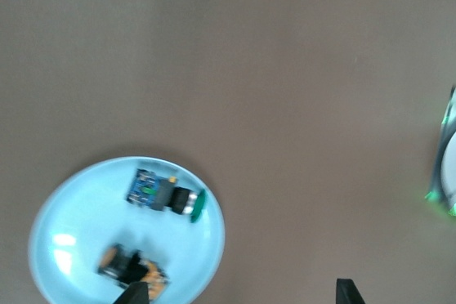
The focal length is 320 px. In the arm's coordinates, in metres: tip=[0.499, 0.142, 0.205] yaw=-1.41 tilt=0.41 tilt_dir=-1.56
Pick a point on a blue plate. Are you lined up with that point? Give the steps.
Blue plate: pixel (86, 216)
Where the gripper would land: (183, 203)
Offset right in the picture ≈ -0.096 m
Offset up in the picture ≈ -0.009 m
Picture right, in the arm's axes = (cos(yaw), sin(yaw)) = (cos(-1.41), sin(-1.41)) = (0.160, -0.987)
Picture up, in the arm's axes = (-sin(yaw), cos(yaw)) = (0.987, 0.160)
Move = offset right · picture right + offset up · picture up = -0.096 · (0.160, -0.987) + (-0.009) · (0.987, 0.160) = (-0.024, 0.093) m
Goal = tip + move = (0.499, 0.142) + (-0.024, 0.093) = (0.475, 0.235) m
Length of the move = √((-0.024)² + 0.093²) = 0.096 m
Lined up (within 0.02 m)? 0.096 ≥ 0.02, so no
